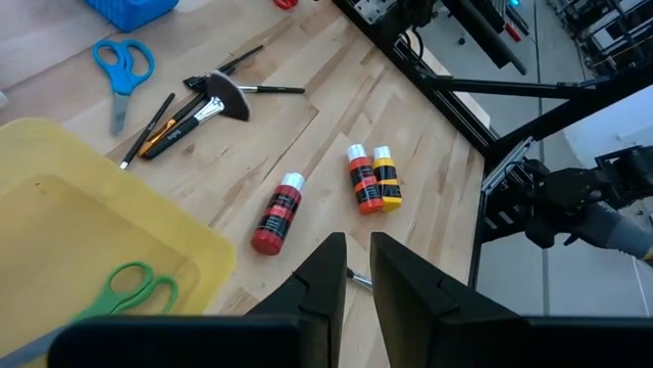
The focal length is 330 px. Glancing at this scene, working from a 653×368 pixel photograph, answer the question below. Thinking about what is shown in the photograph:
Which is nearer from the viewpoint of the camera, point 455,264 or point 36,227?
point 36,227

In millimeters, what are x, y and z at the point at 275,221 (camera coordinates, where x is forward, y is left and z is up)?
(350, 56, -36)

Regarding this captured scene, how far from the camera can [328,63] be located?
56.5 centimetres

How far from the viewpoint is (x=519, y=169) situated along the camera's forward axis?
784 mm

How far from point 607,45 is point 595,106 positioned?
6.053 m

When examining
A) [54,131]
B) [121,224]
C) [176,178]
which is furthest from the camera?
[176,178]

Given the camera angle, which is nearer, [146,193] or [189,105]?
[146,193]

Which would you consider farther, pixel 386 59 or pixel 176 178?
pixel 386 59

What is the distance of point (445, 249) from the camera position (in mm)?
540

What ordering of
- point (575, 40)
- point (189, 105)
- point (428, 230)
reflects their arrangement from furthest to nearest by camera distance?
point (575, 40), point (428, 230), point (189, 105)

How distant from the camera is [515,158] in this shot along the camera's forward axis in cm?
69.5

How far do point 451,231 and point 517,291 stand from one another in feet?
6.229

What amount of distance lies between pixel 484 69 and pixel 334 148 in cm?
330.6

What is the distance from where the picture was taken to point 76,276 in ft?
0.859

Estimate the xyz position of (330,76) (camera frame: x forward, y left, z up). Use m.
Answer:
(0.555, -0.001, 0.186)

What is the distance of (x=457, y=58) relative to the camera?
2.949m

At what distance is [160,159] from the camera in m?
0.340

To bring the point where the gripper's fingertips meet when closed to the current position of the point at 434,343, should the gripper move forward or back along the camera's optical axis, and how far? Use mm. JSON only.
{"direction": "back", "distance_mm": 51}

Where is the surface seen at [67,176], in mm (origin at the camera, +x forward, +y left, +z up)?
(284, 227, 9)

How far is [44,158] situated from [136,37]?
18.5 centimetres

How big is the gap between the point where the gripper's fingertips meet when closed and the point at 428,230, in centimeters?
45.4

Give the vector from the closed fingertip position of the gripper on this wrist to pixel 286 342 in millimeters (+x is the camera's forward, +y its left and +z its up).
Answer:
(-74, 15, 2)

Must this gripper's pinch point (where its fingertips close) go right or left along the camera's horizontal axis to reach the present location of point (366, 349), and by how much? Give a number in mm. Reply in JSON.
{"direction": "right", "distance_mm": 34}

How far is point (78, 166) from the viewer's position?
27.3 cm

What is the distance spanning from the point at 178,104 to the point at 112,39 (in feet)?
0.322

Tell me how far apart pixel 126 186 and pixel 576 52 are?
6794 mm

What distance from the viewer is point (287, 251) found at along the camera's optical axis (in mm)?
378
